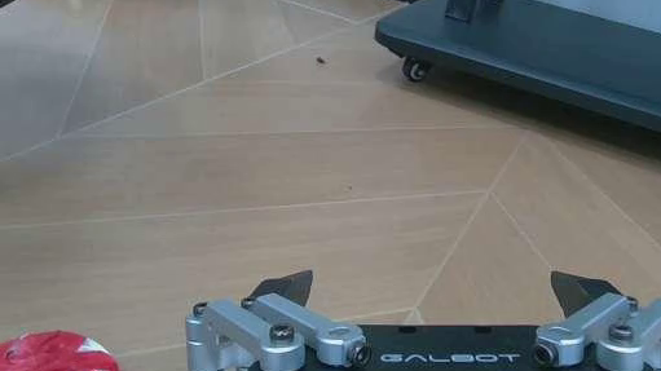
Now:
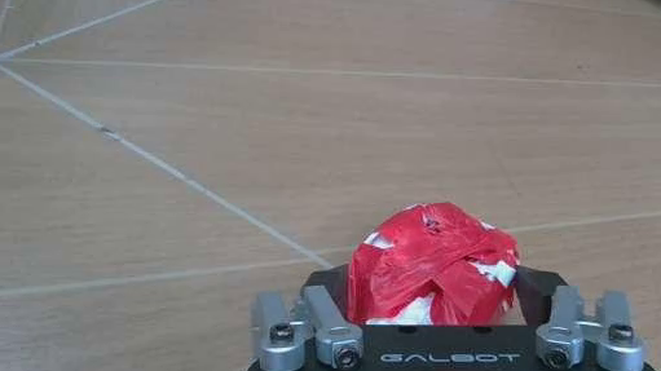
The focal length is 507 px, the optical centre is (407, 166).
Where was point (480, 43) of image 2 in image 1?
[256, 175]
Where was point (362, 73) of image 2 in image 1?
[117, 215]
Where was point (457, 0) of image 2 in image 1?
[258, 138]
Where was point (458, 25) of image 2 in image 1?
[244, 161]
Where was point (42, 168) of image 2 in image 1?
out of view
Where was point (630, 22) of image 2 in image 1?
[441, 136]
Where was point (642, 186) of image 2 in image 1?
[347, 292]
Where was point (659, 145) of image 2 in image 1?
[394, 251]
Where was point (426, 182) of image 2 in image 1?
[118, 306]
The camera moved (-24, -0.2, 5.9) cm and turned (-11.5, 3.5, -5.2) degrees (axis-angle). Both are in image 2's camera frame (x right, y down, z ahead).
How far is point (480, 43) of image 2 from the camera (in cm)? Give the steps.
Match in image 1: (256, 175)
Lens distortion: small
Without the rotation = (256, 175) rotated by (11.5, -3.5, 5.2) degrees = (223, 56)
Shift in x = 223 − 480 = -257 px
Pixels from centre = 223 − 407 = -184 px
Depth = (focal length × move right − pixels from centre × move ahead) ÷ shift = (507 × (-24) − (-184) × 5.9) ÷ (-257) = (-12168 − (-1085.6)) ÷ (-257) = -11082.4 ÷ (-257) = 43.1 cm
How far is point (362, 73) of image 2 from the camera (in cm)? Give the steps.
Match in image 1: (117, 215)
Lens distortion: small
Without the rotation = (117, 215) rotated by (11.5, -3.5, 5.2) degrees = (74, 84)
Shift in x = 74 − 362 = -288 px
Pixels from centre = 74 − 407 = -333 px
Depth = (focal length × move right − pixels from centre × move ahead) ÷ shift = (507 × (-24) − (-333) × 5.9) ÷ (-288) = (-12168 − (-1964.7)) ÷ (-288) = -10203.3 ÷ (-288) = 35.4 cm
